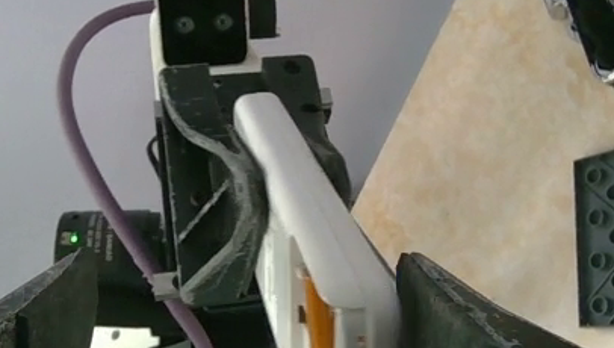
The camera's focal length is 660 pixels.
(1) i need the depth for the remote control @ [306, 221]
No need to be exact.
Solution: Approximately 15 centimetres
(2) So which is further, the spot at [44, 49] or the spot at [389, 73]?
Solution: The spot at [389, 73]
(3) depth from camera for the spot at [451, 264]
No need to be exact.
Solution: Approximately 63 centimetres
(4) How far into the scene is the spot at [586, 329], counting from the camera? No need to be exact.
Solution: Approximately 48 centimetres
(5) In terms of depth, which comes first from the camera: the spot at [472, 267] or the spot at [191, 341]?
Solution: The spot at [191, 341]
(6) Range to the spot at [327, 53]? No need to be exact.
Solution: Approximately 75 centimetres
